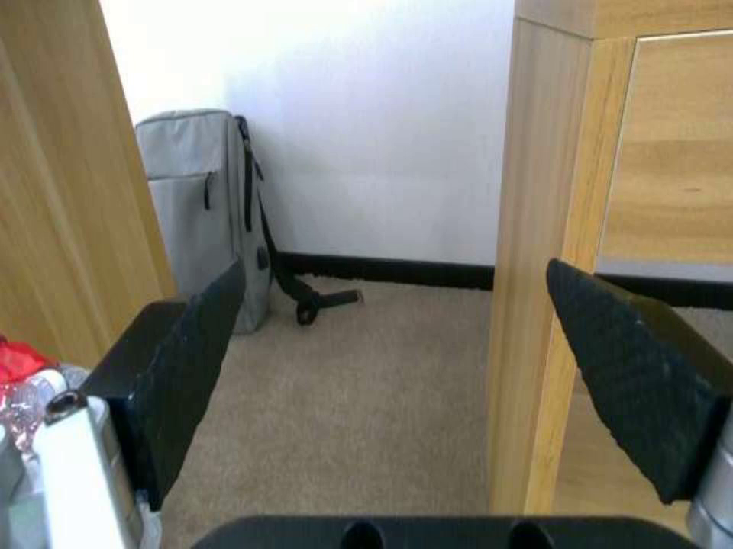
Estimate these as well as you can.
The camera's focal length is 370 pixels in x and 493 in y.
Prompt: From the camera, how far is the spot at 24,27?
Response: 54.4 cm.

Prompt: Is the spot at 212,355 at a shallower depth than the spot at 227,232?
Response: Yep.

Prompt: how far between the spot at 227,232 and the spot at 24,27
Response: 40.5 cm.

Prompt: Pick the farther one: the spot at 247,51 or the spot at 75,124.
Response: The spot at 247,51.

